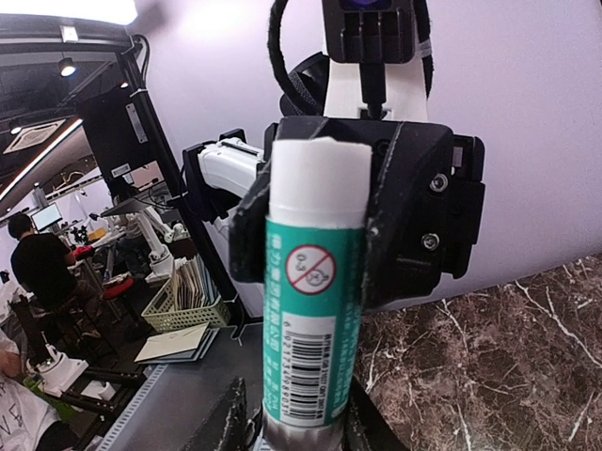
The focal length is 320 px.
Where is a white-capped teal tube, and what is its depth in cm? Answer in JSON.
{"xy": [321, 176], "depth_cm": 5.7}
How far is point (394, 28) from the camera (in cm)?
10.6
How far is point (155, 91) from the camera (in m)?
0.612
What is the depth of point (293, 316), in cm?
6.3
